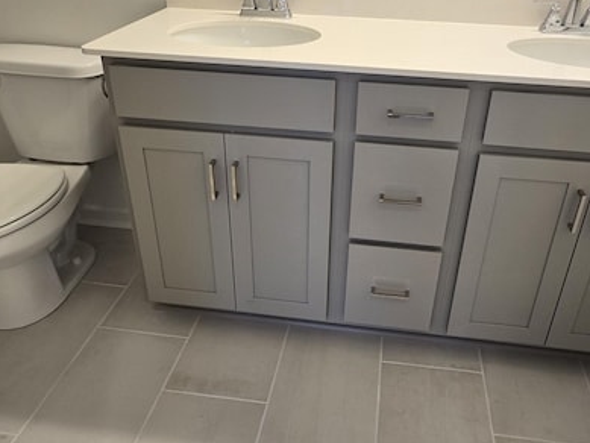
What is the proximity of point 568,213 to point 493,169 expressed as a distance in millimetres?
227

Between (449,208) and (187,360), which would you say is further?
(187,360)

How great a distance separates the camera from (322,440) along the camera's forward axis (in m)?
1.39

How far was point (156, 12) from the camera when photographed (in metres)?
1.76

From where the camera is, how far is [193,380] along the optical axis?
61.5 inches

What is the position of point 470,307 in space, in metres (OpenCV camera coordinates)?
(0.51, 0.25, 1.51)

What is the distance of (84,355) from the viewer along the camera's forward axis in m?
1.65

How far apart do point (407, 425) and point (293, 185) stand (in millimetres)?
708

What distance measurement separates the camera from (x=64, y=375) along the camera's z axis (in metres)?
1.59

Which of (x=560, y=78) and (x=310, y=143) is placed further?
(x=310, y=143)

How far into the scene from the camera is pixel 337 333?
5.64 feet

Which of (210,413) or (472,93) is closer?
(472,93)

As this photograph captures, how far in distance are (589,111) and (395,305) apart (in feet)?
2.41

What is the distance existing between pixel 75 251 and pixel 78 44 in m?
0.75

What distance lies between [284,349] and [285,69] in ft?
2.80

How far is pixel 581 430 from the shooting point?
139 cm

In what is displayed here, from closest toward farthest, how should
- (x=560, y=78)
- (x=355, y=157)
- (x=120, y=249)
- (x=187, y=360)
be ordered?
(x=560, y=78) → (x=355, y=157) → (x=187, y=360) → (x=120, y=249)

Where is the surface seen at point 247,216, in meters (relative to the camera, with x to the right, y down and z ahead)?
(-0.13, -0.02, 1.50)

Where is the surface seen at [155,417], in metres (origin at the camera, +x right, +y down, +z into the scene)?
(-0.37, 0.52, 1.45)

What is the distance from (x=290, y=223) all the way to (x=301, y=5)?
2.39 feet

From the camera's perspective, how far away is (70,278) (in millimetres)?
1938

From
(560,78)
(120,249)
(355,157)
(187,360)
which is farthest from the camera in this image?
(120,249)

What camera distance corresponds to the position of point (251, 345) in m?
1.68
